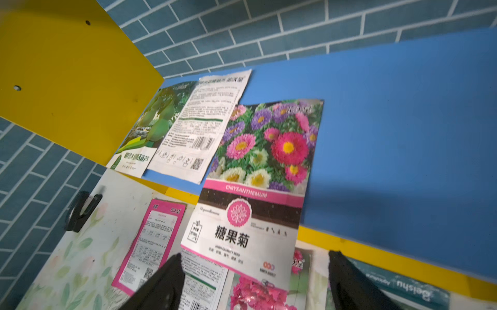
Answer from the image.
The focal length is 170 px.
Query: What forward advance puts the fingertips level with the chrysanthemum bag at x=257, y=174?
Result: Around 9.0 cm.
